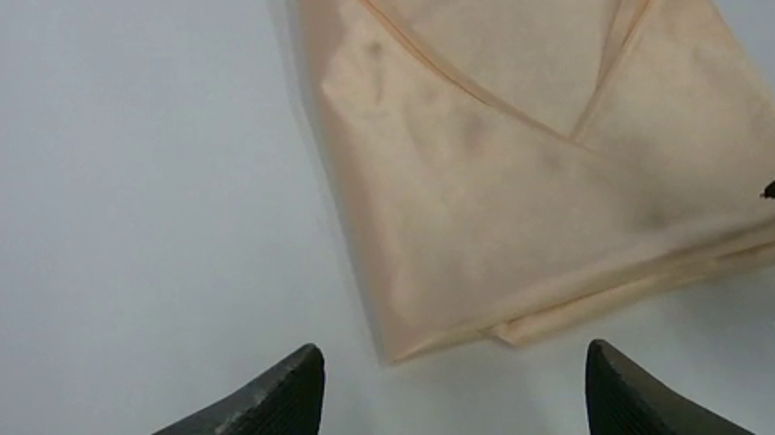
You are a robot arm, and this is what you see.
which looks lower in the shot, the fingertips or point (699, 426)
Point (699, 426).
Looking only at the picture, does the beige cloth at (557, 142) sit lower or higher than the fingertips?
Higher.
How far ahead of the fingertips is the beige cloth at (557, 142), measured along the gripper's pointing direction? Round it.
~18 cm.
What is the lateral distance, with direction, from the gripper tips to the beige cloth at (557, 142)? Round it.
Right by 5 cm.
